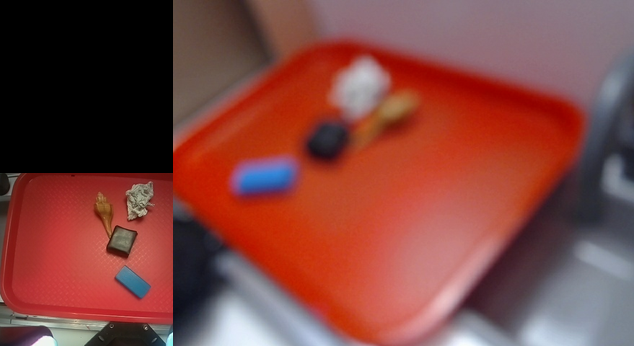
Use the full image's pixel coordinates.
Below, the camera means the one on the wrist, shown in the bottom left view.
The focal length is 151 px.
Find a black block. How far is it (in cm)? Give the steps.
Pixel: (122, 241)
Opposite edges: (116, 253), (126, 229)
Span in pixels = sqrt((126 - 116)^2 + (253 - 229)^2) = 26 px
Actual span: about 4.6 cm
Depth = focal length * actual span / span in pixels = 151 * 4.6 / 26 = 26.7 cm
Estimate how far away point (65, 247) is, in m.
0.286
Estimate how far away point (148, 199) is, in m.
0.267
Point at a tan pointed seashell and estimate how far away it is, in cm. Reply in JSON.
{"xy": [104, 211], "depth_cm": 26.8}
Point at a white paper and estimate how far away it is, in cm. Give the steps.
Pixel: (139, 200)
Opposite edges: (138, 183), (141, 216)
Span in pixels = sqrt((141 - 138)^2 + (216 - 183)^2) = 33 px
Actual span: about 5.9 cm
Depth = focal length * actual span / span in pixels = 151 * 5.9 / 33 = 27.0 cm
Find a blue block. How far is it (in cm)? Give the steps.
Pixel: (133, 282)
Opposite edges: (119, 271), (146, 293)
Span in pixels = sqrt((146 - 119)^2 + (293 - 271)^2) = 35 px
Actual span: about 6.1 cm
Depth = focal length * actual span / span in pixels = 151 * 6.1 / 35 = 26.3 cm
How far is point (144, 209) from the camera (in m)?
0.269
